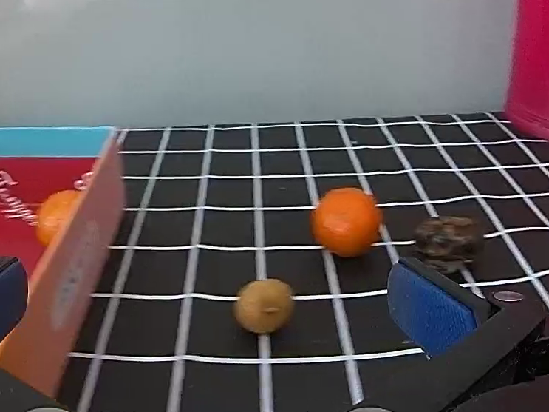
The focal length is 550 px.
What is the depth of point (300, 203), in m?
0.371
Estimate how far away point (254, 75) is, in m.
0.535
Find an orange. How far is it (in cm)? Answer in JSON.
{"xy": [347, 217], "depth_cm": 29.5}
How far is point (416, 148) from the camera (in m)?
0.441
